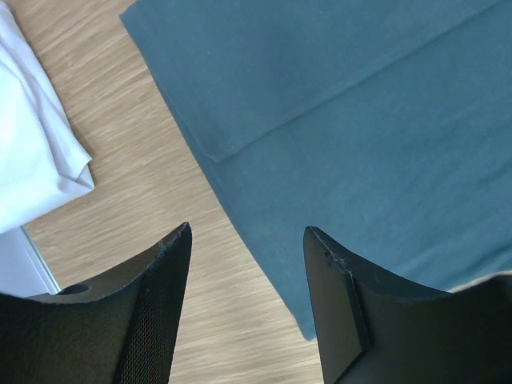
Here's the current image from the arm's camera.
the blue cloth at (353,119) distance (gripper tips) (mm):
153
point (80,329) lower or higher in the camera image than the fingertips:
lower
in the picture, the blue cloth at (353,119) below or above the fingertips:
above
